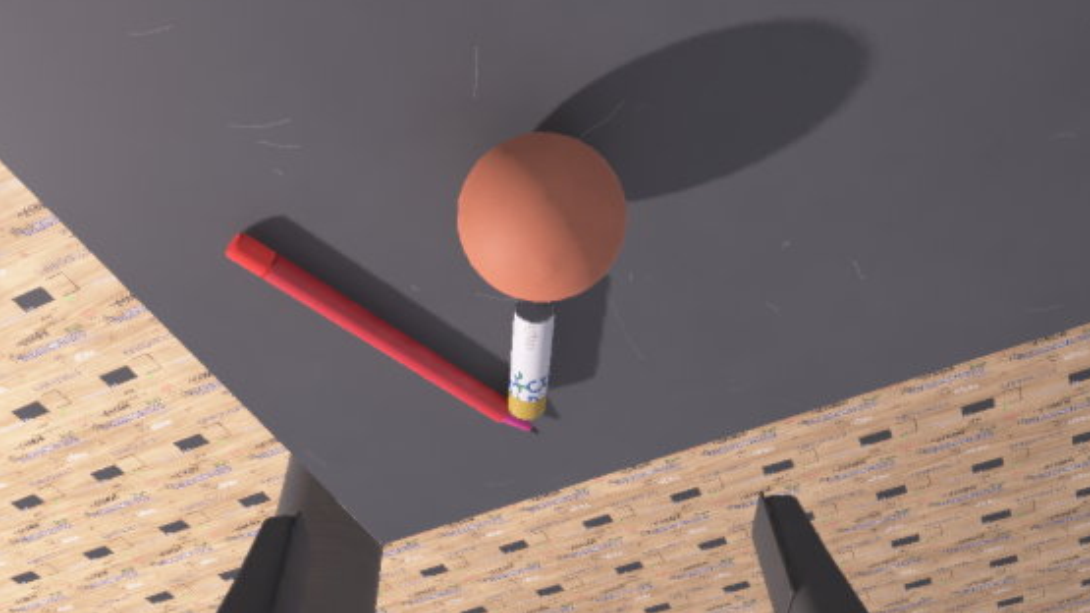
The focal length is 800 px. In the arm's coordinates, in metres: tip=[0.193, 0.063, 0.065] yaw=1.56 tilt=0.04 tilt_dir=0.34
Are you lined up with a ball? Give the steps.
Ball: pixel (543, 217)
Going straight down, the gripper lands at: (516, 216)
Error right in the picture ≈ 0.007 m
Error up in the picture ≈ 0.000 m
Picture right, in the arm's axes = (cos(yaw), sin(yaw)) = (cos(1.56), sin(1.56)) = (0.011, 1.000)
Picture up, in the arm's axes = (-sin(yaw), cos(yaw)) = (-1.000, 0.011)
Move = error right × picture right + error up × picture up = 0.007 × (0.011, 1.000) + 0.000 × (-1.000, 0.011) = (0.000, 0.007) m
New position = tip + move = (0.193, 0.063) + (0.000, 0.007) = (0.193, 0.070) m
Length of the move = √(0.000² + 0.007²) = 0.007 m
Lined up (within 0.02 m)? 0.007 < 0.02, so yes
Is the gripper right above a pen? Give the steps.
Pen: pixel (370, 329)
Going straight down, the gripper lands at: (516, 216)
Error right in the picture ≈ -0.053 m
Error up in the picture ≈ -0.072 m
Picture right, in the arm's axes = (cos(yaw), sin(yaw)) = (cos(1.56), sin(1.56)) = (0.011, 1.000)
Picture up, in the arm's axes = (-sin(yaw), cos(yaw)) = (-1.000, 0.011)
Move = error right × picture right + error up × picture up = -0.053 × (0.011, 1.000) + (-0.072) × (-1.000, 0.011) = (0.071, -0.054) m
New position = tip + move = (0.193, 0.063) + (0.071, -0.054) = (0.264, 0.009) m
Length of the move = √(0.071² + (-0.054)²) = 0.089 m
Lined up (within 0.02 m)? 0.089 ≥ 0.02, so no
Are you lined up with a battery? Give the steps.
Battery: pixel (531, 358)
Going straight down, the gripper lands at: (516, 216)
Error right in the picture ≈ 0.003 m
Error up in the picture ≈ -0.084 m
Picture right, in the arm's axes = (cos(yaw), sin(yaw)) = (cos(1.56), sin(1.56)) = (0.011, 1.000)
Picture up, in the arm's axes = (-sin(yaw), cos(yaw)) = (-1.000, 0.011)
Move = error right × picture right + error up × picture up = 0.003 × (0.011, 1.000) + (-0.084) × (-1.000, 0.011) = (0.084, 0.002) m
New position = tip + move = (0.193, 0.063) + (0.084, 0.002) = (0.277, 0.065) m
Length of the move = √(0.084² + 0.002²) = 0.084 m
Lined up (within 0.02 m)? 0.084 ≥ 0.02, so no
